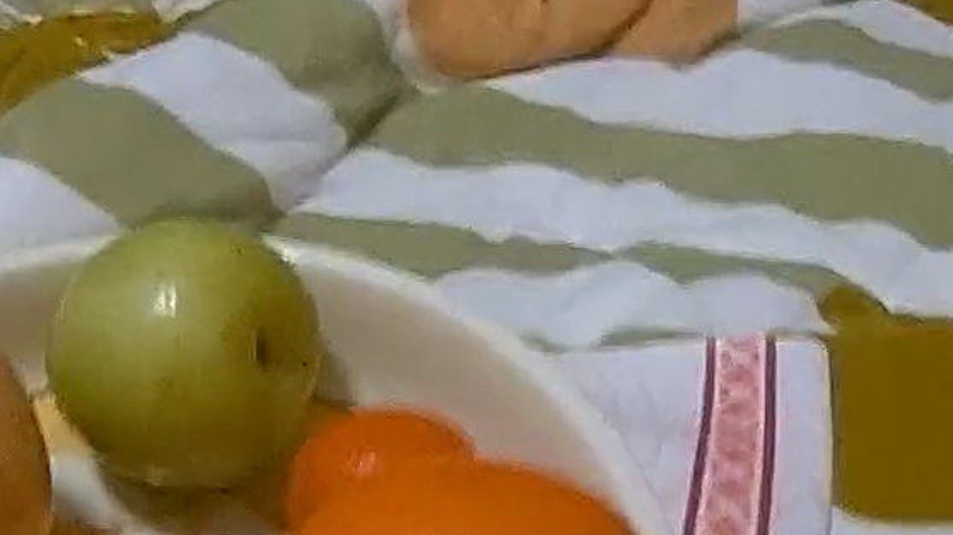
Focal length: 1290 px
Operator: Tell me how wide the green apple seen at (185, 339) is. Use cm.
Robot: Around 5.5 centimeters.
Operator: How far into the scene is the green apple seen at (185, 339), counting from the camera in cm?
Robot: Around 23.9 centimeters.
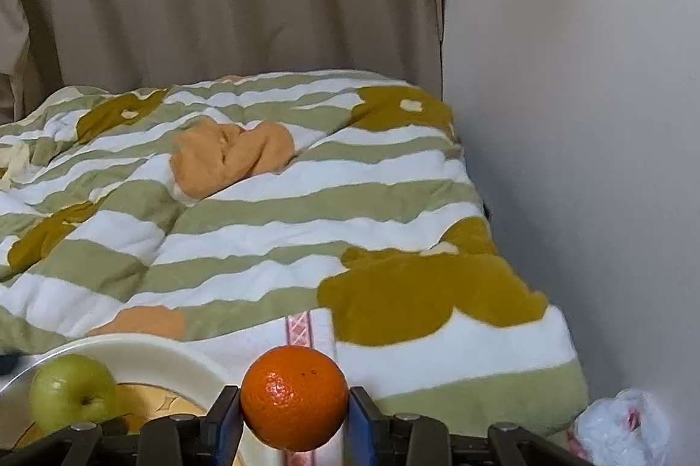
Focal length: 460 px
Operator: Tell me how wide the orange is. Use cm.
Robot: Around 3.2 centimeters.
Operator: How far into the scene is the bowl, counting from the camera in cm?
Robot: Around 25.7 centimeters.
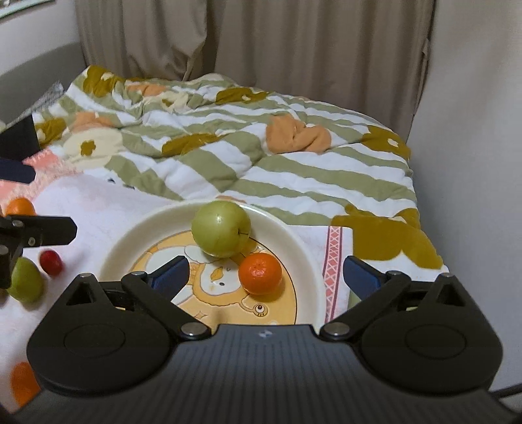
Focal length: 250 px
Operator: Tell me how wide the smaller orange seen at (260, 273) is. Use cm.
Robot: Around 3.8 centimeters.
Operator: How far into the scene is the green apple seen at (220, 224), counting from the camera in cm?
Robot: Around 21.1 centimeters.
